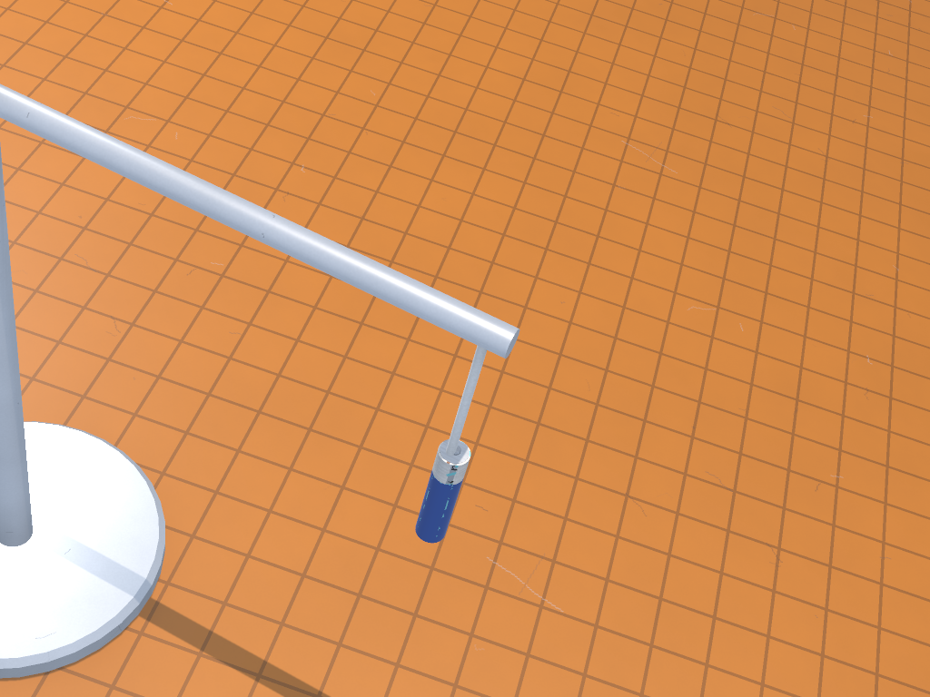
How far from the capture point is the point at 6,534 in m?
0.556

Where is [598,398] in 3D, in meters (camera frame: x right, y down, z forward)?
(0.074, 0.028, 0.711)

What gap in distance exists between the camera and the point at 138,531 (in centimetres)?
58.1

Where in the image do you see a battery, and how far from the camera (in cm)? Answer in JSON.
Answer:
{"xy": [441, 492], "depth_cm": 41.1}

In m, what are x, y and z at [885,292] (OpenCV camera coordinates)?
(0.269, -0.036, 0.823)

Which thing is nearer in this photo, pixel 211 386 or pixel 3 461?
pixel 3 461

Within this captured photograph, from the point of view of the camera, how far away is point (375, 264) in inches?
14.45

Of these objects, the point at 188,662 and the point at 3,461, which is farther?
the point at 188,662

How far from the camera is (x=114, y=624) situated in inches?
21.67

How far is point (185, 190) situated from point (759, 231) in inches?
21.27

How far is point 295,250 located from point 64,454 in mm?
281

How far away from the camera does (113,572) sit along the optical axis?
56.5cm

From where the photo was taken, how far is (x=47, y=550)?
0.566 meters

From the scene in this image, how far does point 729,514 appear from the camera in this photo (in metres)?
0.674

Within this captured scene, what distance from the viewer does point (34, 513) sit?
1.894 ft

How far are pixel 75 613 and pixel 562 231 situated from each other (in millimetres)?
387

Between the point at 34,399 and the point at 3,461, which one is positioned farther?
the point at 34,399

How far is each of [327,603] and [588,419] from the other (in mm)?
187
